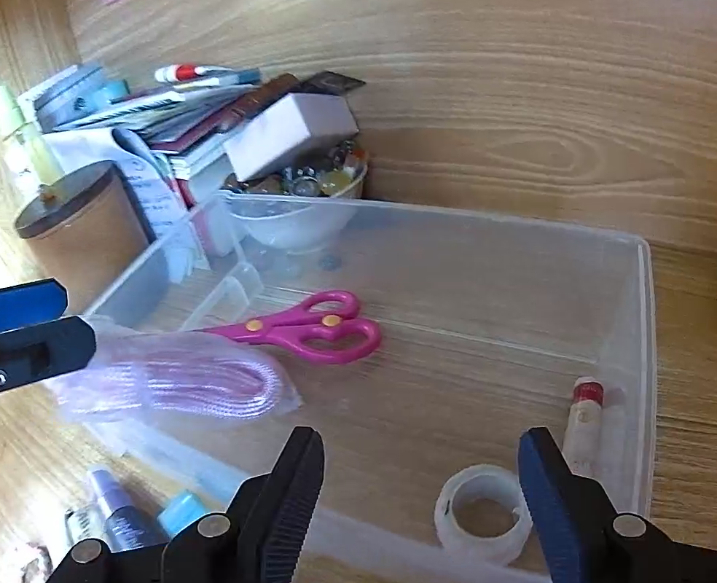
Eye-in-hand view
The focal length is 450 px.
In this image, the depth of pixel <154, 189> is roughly 0.315 m.
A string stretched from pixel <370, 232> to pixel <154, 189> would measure 0.184 m.
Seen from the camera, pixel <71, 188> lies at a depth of 0.269 m.
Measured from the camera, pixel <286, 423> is 0.228 m away.
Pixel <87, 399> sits 0.143 m from the camera.
